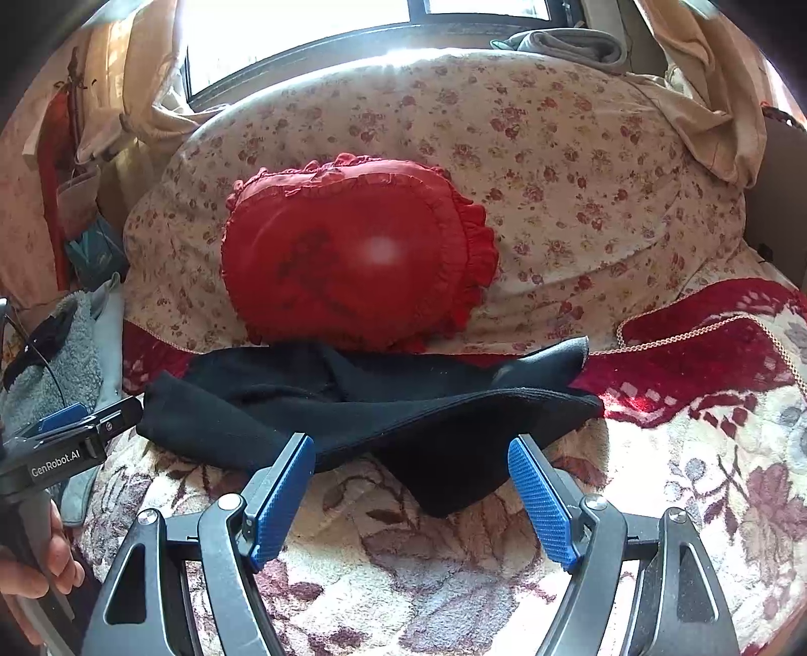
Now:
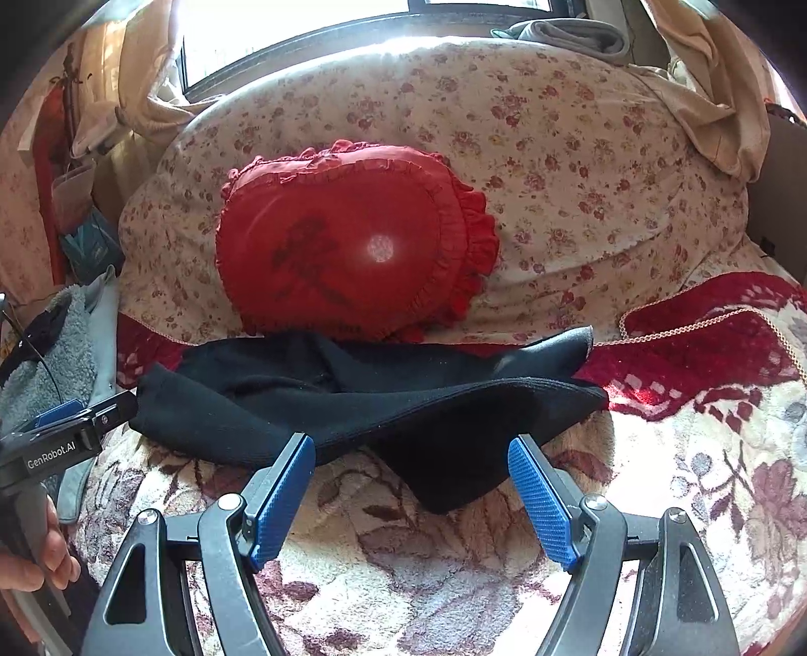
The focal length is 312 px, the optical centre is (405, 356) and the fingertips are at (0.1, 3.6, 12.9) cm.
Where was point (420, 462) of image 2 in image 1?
[421, 468]
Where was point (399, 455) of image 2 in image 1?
[401, 462]
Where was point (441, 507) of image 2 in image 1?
[440, 511]
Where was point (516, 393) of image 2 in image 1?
[512, 403]
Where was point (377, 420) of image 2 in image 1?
[379, 428]
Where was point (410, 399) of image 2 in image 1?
[411, 408]
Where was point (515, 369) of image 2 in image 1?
[513, 379]
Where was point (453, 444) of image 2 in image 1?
[452, 450]
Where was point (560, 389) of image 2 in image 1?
[554, 399]
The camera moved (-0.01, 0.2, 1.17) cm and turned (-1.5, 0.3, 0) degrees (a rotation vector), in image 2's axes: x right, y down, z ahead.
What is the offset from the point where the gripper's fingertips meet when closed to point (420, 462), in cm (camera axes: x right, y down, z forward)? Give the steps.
Same point in image 1: (421, 468)
Lens distortion: small
With the camera's turn undone = (421, 468) rotated by (1.5, -0.3, 0) degrees = (419, 459)
Shift in y = 459 − 462 = -3 px, too small to triangulate
Depth by eye ≈ 21.6 cm
Right of the camera ≈ 1.1 cm
Down from the camera ≈ 7.7 cm
From the fingertips = (right, down, depth) − fingertips = (1.1, 7.7, 21.6) − (0.1, 3.6, 12.9) = (1.0, 4.1, 8.7) cm
Between the fingers? no
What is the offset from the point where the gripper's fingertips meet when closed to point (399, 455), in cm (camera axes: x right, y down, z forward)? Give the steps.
Same point in image 1: (401, 462)
Lens distortion: small
With the camera's turn undone = (401, 462) rotated by (1.5, -0.3, 0) degrees = (399, 453)
Shift in y = 453 − 455 = -2 px, too small to triangulate
Depth by eye ≈ 23.0 cm
Right of the camera ≈ -0.5 cm
Down from the camera ≈ 7.6 cm
From the fingertips = (right, down, depth) − fingertips = (-0.5, 7.6, 23.0) − (0.1, 3.6, 12.9) = (-0.6, 4.0, 10.1) cm
Between the fingers? no
